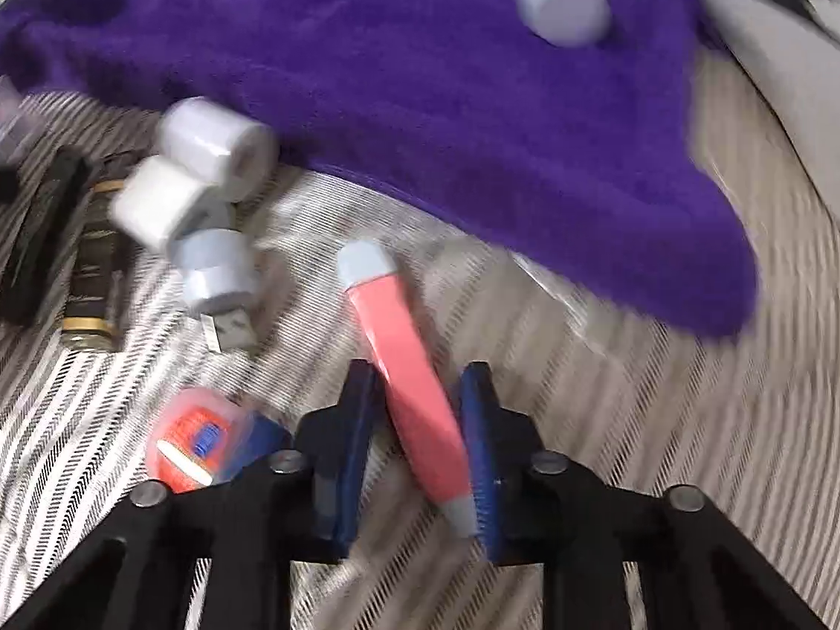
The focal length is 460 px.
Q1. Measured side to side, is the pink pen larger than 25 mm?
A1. No.

